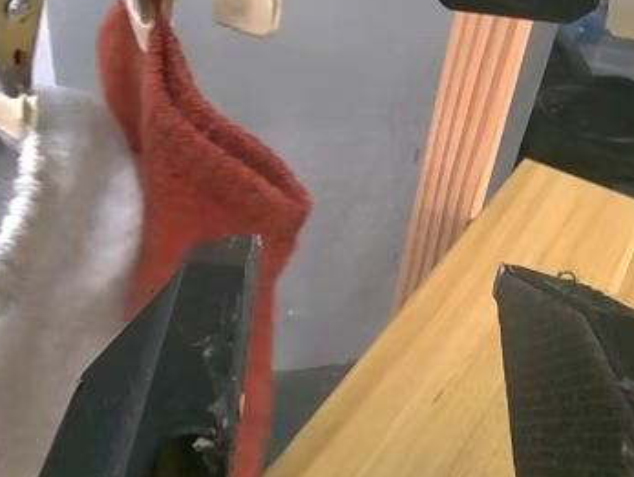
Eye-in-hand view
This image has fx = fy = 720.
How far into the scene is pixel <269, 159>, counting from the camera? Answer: 15.7 centimeters.
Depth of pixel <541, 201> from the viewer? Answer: 46.5 centimeters.
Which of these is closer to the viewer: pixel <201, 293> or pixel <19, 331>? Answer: Pixel <201, 293>.
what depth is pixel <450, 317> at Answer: 37.9 centimeters.
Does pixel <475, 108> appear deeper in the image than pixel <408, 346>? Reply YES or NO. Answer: YES.
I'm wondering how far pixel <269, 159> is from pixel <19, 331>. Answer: 6.2 centimeters.
